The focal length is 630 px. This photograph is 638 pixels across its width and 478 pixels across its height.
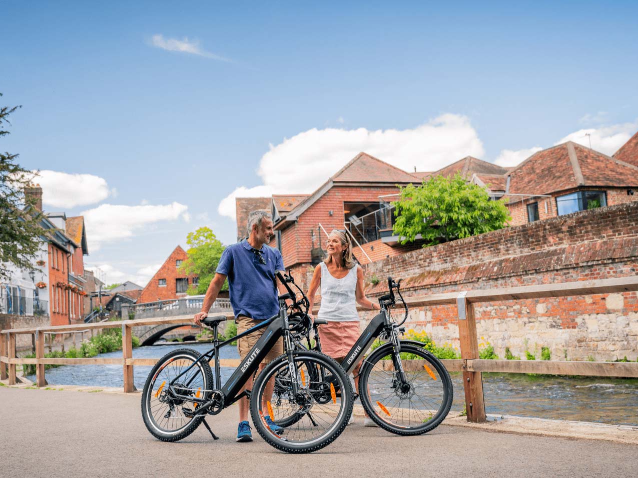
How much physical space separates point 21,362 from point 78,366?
1223 cm

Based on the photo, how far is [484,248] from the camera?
15806 millimetres

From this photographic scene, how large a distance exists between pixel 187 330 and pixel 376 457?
58.1 meters

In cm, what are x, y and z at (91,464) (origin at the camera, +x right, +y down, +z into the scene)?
(-146, 144, 397)

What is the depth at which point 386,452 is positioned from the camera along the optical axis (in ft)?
13.3

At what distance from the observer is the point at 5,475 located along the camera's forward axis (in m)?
3.72

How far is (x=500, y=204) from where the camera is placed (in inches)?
993

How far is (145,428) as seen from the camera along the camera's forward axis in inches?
215

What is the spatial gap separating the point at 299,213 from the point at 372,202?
4.30 m

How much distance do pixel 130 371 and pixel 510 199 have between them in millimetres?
26982

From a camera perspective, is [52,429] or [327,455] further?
[52,429]

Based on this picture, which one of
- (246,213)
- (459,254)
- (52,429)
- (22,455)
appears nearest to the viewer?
(22,455)

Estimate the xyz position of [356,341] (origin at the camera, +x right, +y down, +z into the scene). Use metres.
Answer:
(0.30, 0.83, 5.07)

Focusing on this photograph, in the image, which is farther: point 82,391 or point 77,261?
point 77,261

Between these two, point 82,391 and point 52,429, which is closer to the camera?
point 52,429

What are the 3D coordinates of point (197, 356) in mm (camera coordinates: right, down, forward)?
(-939, 910, 4827)

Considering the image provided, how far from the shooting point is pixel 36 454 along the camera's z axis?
4.33m

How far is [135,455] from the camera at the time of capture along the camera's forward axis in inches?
166

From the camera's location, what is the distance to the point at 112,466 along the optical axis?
153 inches

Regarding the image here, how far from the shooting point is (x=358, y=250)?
32339 mm

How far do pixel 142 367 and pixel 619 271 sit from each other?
1317 centimetres

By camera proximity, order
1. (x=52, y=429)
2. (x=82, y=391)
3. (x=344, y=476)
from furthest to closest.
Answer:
(x=82, y=391) > (x=52, y=429) > (x=344, y=476)

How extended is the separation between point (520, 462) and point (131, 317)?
51.9 meters
